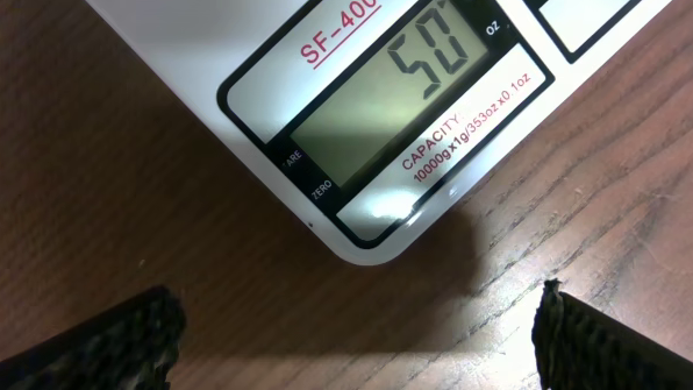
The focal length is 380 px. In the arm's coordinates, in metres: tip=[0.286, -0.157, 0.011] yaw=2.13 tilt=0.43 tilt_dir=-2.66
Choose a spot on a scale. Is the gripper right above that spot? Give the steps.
Scale: pixel (371, 79)
Where the gripper would land: (356, 287)
Error right in the image ≈ 0.002 m
Error up in the image ≈ 0.059 m
Image right, in the arm's axes = (cos(yaw), sin(yaw)) = (cos(2.13), sin(2.13)) = (-0.531, 0.848)
Image up, in the arm's axes = (-sin(yaw), cos(yaw)) = (-0.848, -0.531)
Move = error right * image right + error up * image up = 0.002 * (-0.531, 0.848) + 0.059 * (-0.848, -0.531) = (-0.051, -0.030) m
Goal = tip + move = (0.286, -0.157) + (-0.051, -0.030) = (0.235, -0.187) m
Distance to move = sqrt((-0.051)^2 + (-0.030)^2) = 0.059 m
Lined up (within 0.02 m)? 0.059 >= 0.02, so no
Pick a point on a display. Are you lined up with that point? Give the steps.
Display: pixel (386, 98)
Where the gripper would land: (356, 287)
Error right in the image ≈ 0.006 m
Error up in the image ≈ 0.054 m
Image right, in the arm's axes = (cos(yaw), sin(yaw)) = (cos(2.13), sin(2.13)) = (-0.531, 0.848)
Image up, in the arm's axes = (-sin(yaw), cos(yaw)) = (-0.848, -0.531)
Move = error right * image right + error up * image up = 0.006 * (-0.531, 0.848) + 0.054 * (-0.848, -0.531) = (-0.049, -0.024) m
Goal = tip + move = (0.286, -0.157) + (-0.049, -0.024) = (0.237, -0.181) m
Distance to move = sqrt((-0.049)^2 + (-0.024)^2) = 0.055 m
Lined up (within 0.02 m)? 0.055 >= 0.02, so no
